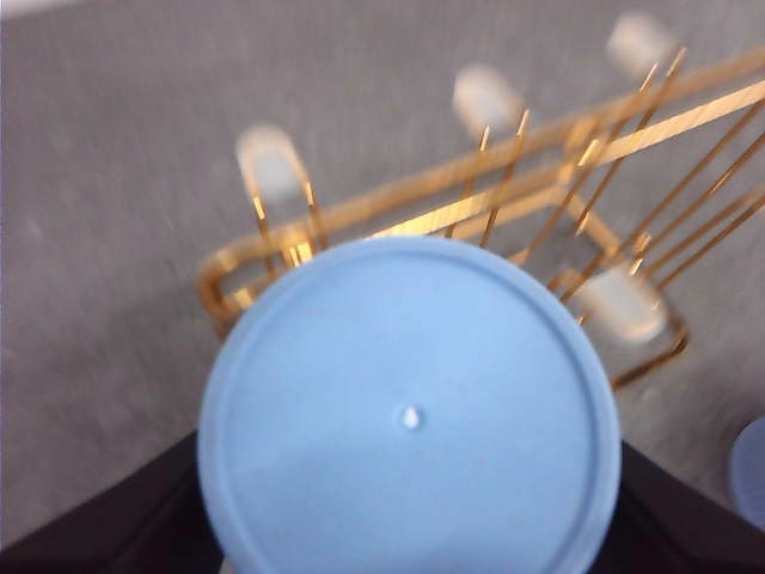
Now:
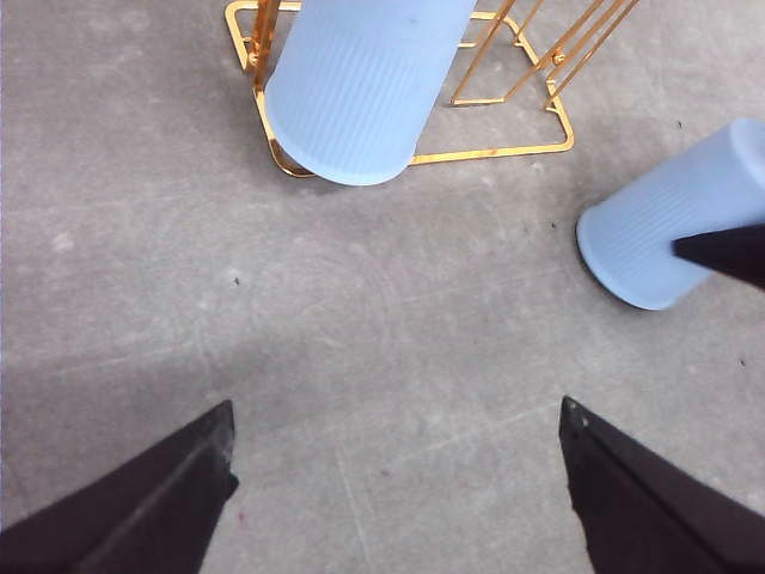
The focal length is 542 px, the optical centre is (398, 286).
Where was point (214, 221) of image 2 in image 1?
out of view
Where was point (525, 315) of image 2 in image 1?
out of view
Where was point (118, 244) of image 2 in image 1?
out of view
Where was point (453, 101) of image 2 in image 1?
hidden
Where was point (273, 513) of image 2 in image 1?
out of view
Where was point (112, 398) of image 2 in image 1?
out of view
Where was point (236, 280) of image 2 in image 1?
out of view
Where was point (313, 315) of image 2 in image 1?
out of view
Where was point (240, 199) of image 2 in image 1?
out of view
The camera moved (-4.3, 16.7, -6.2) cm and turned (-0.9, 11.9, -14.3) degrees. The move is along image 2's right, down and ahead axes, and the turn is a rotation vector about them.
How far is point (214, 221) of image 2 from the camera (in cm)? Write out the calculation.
Same point in image 1: out of view, so can't triangulate
Depth ≈ 28.7 cm
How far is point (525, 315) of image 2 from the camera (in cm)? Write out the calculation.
Same point in image 1: out of view, so can't triangulate
Depth ≈ 33.3 cm
